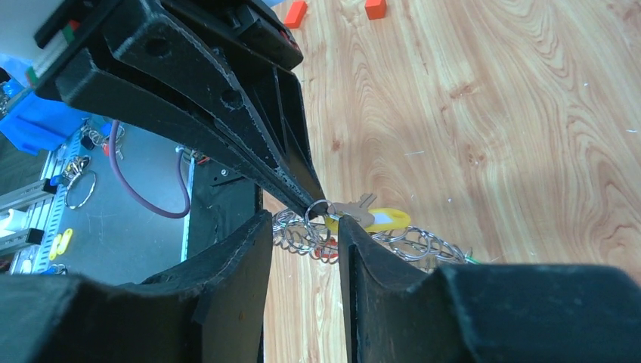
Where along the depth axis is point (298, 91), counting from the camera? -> About 7.1 in.
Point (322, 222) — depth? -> About 7.2 in.
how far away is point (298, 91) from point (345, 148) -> About 10.1 in.
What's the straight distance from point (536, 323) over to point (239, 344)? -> About 3.0 in.
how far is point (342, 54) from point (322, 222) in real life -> About 15.1 in.
